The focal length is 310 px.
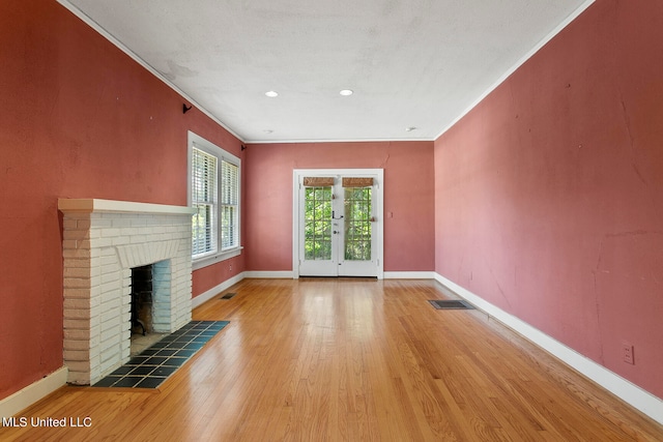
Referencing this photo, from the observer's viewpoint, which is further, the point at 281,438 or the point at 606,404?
the point at 606,404

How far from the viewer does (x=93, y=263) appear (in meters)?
2.16

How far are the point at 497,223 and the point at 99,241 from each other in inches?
147

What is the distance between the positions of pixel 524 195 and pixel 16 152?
152 inches

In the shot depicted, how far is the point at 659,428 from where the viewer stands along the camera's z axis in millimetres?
1692

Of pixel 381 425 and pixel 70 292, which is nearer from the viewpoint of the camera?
pixel 381 425

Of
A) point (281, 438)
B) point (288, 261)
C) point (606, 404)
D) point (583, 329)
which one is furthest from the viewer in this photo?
point (288, 261)

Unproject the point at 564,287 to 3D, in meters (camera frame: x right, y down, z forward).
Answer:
(1.83, 0.52, 2.47)

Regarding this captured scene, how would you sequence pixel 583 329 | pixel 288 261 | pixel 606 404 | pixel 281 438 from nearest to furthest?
pixel 281 438 → pixel 606 404 → pixel 583 329 → pixel 288 261

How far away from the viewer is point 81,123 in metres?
2.30

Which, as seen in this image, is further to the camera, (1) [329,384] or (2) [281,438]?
(1) [329,384]

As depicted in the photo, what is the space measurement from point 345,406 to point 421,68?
3022mm

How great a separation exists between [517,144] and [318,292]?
3310mm

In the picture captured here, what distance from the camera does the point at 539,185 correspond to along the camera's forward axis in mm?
2770

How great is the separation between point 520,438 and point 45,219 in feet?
10.1

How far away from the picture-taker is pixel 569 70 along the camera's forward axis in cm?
239

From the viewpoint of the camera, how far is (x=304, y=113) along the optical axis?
14.6 ft

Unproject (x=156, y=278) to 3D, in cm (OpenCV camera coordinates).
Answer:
(-175, 58, 314)

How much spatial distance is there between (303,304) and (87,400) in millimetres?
2504

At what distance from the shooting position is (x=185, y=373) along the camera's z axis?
234 cm

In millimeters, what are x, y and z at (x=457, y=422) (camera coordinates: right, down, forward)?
(704, 1130, 1755)

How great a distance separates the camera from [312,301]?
4359 millimetres

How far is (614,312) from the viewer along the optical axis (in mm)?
2014
